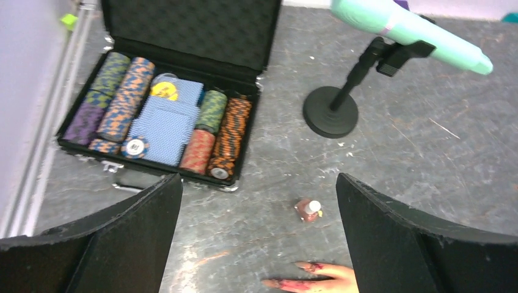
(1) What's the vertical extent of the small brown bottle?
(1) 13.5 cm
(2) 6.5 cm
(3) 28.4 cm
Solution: (2)
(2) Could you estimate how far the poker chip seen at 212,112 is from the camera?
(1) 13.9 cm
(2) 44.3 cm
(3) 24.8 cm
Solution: (2)
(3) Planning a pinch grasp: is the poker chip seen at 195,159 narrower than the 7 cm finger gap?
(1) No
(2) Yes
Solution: (2)
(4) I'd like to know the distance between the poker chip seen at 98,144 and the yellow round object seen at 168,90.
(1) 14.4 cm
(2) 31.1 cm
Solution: (1)
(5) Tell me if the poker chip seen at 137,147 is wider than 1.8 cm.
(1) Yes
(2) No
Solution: (1)
